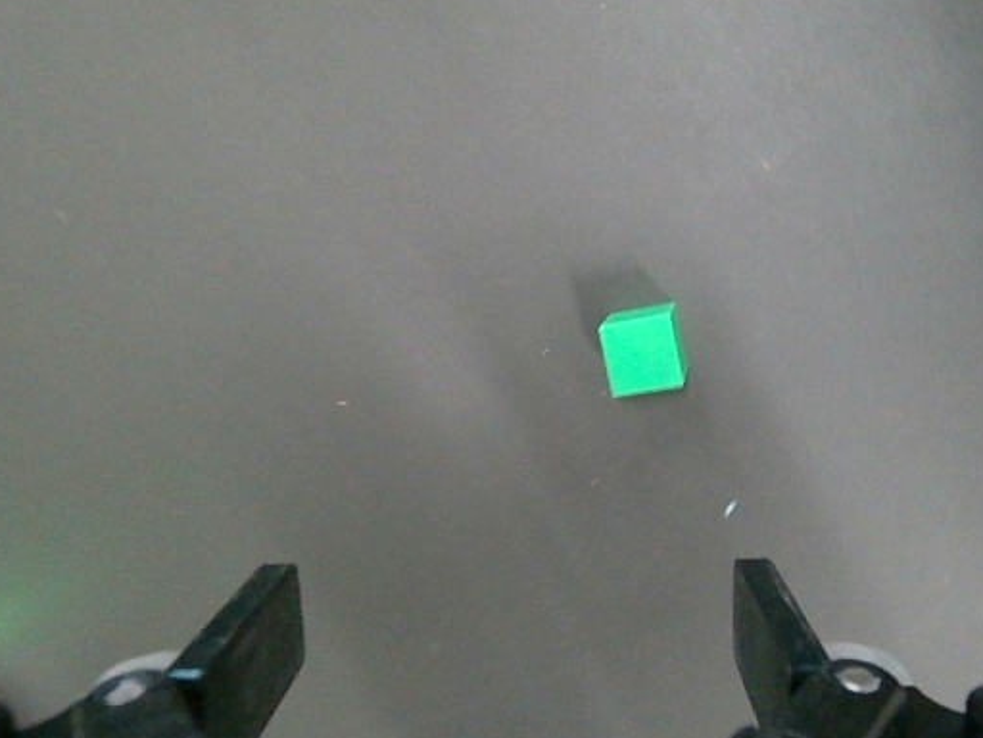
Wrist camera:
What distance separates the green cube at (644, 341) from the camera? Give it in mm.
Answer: Estimated at 355 mm.
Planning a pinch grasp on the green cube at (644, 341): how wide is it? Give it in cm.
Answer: 3.8 cm
